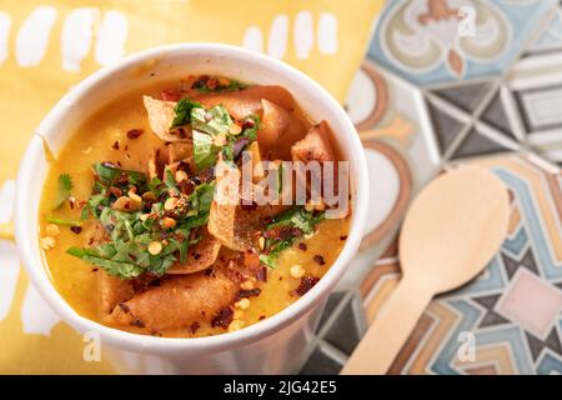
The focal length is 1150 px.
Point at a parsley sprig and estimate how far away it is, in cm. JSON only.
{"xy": [142, 223], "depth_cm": 34.1}
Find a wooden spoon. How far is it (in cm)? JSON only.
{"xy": [436, 256], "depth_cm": 43.8}
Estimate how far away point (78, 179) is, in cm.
35.8
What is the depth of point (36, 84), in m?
0.434
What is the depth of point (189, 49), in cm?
36.6
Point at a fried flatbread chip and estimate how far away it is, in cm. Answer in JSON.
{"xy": [176, 303], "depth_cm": 33.6}
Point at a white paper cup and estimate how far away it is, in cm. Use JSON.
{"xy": [227, 346], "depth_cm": 33.3}
